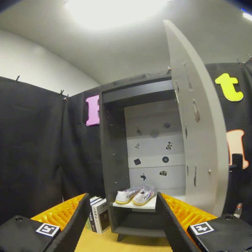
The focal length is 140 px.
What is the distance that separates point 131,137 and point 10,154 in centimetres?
86.2

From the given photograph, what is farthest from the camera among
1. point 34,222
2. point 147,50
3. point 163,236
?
point 147,50

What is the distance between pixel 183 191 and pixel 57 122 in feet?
3.83

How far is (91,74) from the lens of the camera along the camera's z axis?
267.2 cm

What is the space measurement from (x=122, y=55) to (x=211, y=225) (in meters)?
2.63

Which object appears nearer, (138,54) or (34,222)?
(34,222)

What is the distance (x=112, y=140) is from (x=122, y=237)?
0.62 meters

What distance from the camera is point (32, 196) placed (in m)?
0.68

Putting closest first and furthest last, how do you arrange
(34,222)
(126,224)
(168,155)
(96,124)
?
1. (34,222)
2. (126,224)
3. (168,155)
4. (96,124)

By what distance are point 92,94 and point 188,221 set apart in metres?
1.24

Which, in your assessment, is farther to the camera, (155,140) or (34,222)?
(155,140)

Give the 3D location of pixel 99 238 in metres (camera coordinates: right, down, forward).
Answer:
(-0.141, 0.679, 0.477)

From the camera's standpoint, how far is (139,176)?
748 mm

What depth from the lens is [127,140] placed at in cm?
84.3

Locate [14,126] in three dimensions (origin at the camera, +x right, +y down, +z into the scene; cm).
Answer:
(-83.3, -2.9, 77.8)

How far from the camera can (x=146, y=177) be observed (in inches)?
28.83

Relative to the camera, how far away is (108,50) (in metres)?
2.04

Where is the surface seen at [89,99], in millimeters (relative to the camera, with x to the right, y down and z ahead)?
(-320, -279, 1173)

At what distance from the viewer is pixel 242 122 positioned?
0.63 m

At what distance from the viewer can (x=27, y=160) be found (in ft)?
2.60

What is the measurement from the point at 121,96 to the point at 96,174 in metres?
0.66

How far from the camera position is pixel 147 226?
0.49 metres
